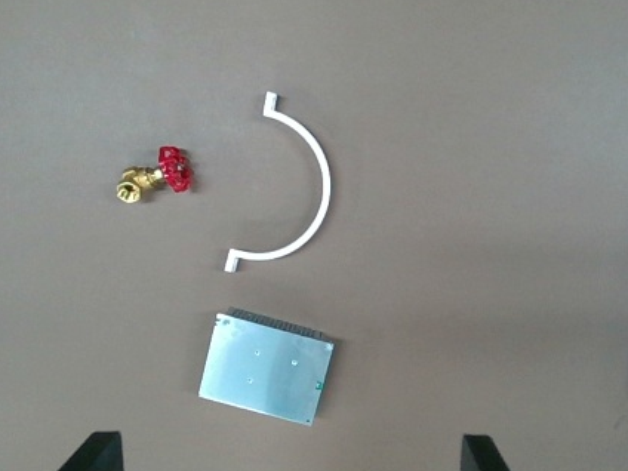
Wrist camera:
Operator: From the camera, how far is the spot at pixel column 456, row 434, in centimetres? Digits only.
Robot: 65.9
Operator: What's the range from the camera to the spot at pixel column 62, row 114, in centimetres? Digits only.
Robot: 64.1
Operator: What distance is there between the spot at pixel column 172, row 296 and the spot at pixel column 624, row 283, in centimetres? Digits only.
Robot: 51.0
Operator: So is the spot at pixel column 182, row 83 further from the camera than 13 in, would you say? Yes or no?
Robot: Yes
